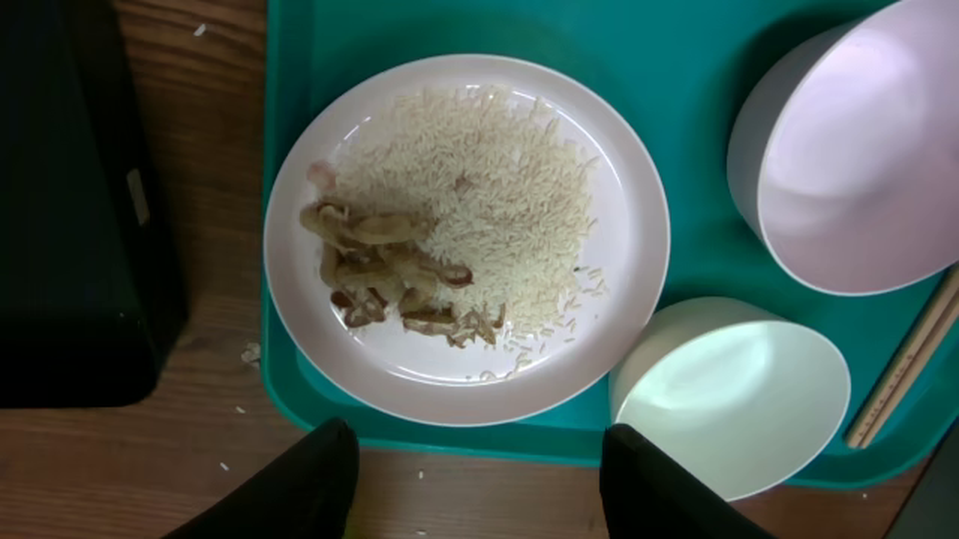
Q1. Would the left arm have the shorter reach to the bowl at x=730, y=381, if arms stood at the photo's left and right edges?
A1. no

Q2. If the teal tray at x=670, y=57 swapped spots with whatever lies at the centre of the frame, would the teal tray at x=670, y=57 head right or left?
A2. left

